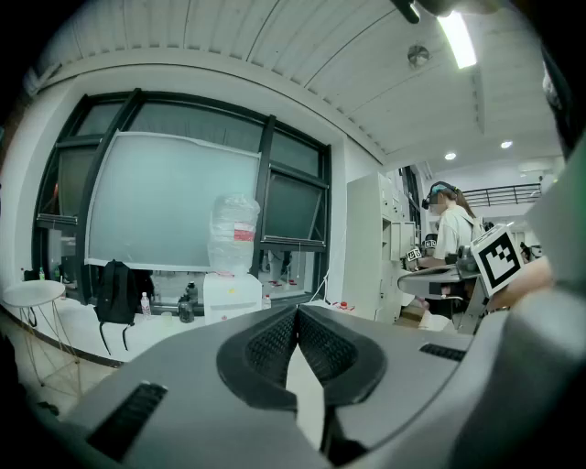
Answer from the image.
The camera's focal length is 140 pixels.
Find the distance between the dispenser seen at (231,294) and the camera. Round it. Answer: 0.63 m.
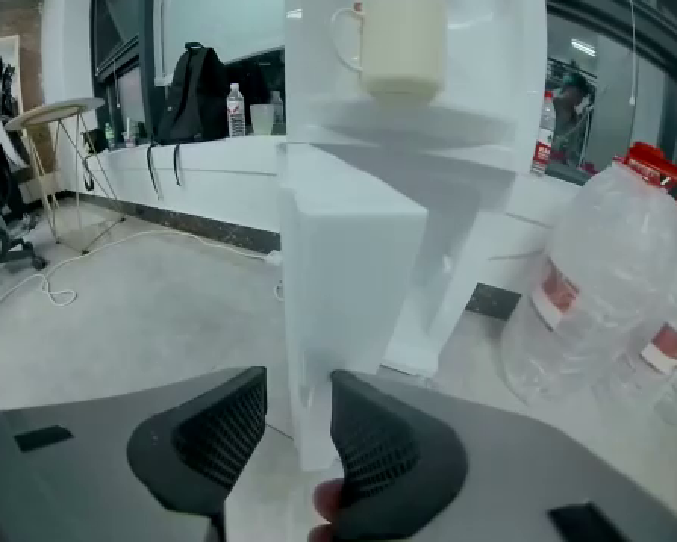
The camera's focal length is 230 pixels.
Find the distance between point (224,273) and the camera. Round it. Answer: 0.67 m.
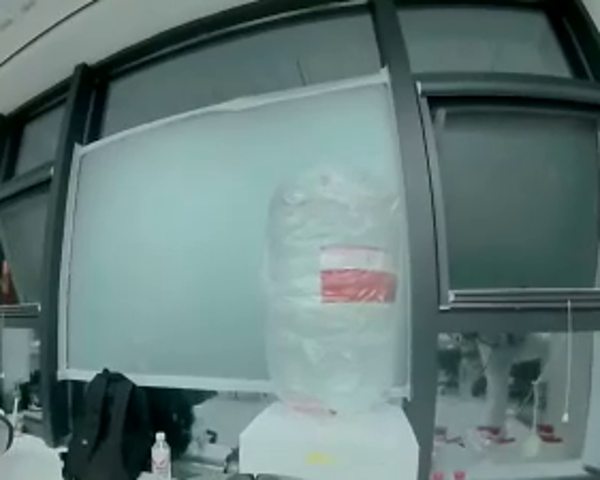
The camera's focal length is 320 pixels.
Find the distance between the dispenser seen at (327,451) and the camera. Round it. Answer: 0.44 m.
